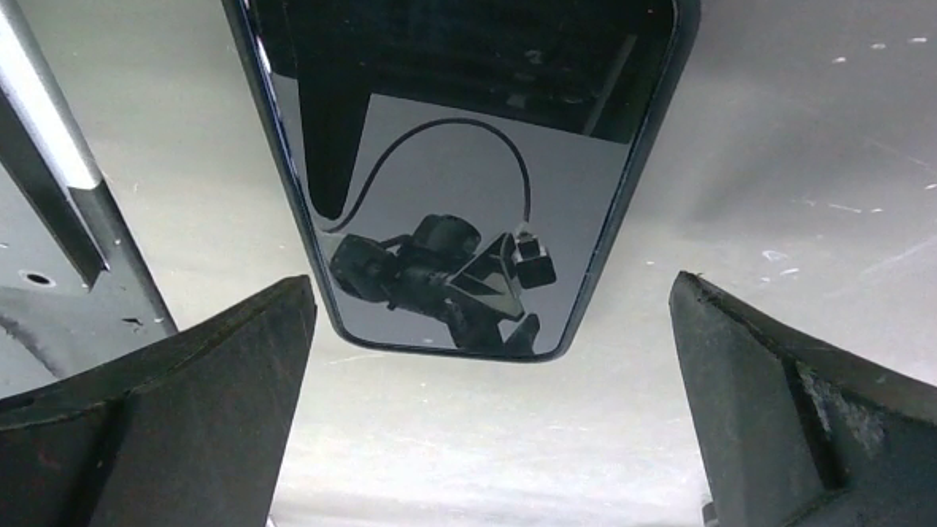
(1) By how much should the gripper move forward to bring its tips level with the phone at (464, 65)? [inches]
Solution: 0.2 in.
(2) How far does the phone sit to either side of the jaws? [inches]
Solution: Left by 0.2 in.
